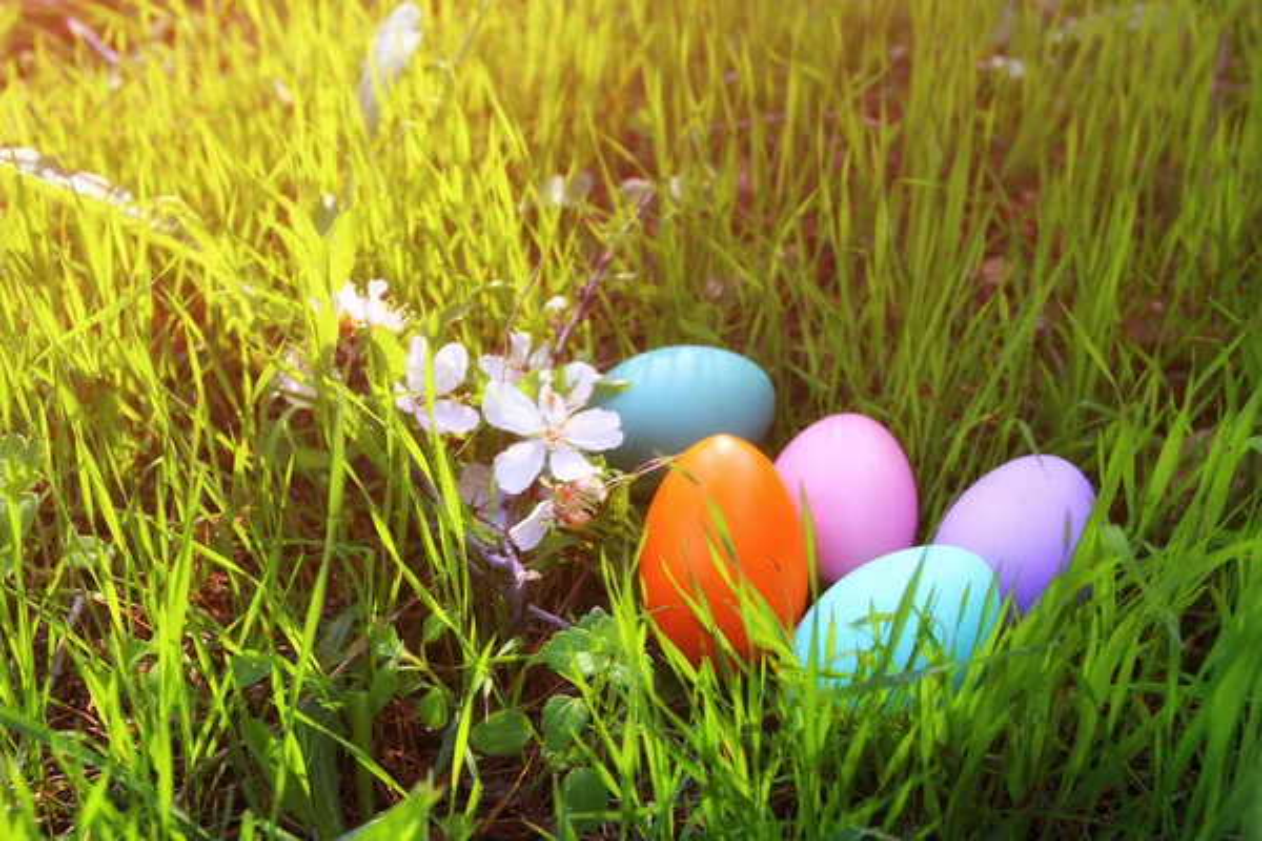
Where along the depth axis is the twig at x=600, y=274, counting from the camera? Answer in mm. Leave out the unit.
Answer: 589
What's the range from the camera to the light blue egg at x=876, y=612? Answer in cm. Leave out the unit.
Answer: 47
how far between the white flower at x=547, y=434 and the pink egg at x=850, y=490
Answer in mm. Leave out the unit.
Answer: 82
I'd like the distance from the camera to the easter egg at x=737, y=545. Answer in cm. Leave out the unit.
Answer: 50
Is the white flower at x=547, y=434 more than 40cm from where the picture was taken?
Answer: Yes
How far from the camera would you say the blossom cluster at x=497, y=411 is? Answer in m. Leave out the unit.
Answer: 0.51
